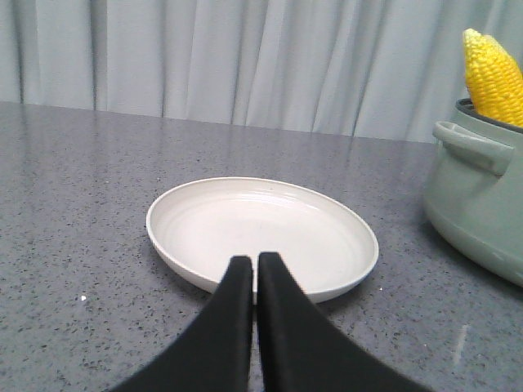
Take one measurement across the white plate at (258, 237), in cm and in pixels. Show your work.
Physical size ~ 18.9 cm
Edges: (146, 227), (377, 248)
Apparent size = sqrt((377 - 146)**2 + (248 - 227)**2) = 232 px
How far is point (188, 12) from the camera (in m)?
0.701
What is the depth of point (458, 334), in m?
0.294
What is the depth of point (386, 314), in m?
0.305
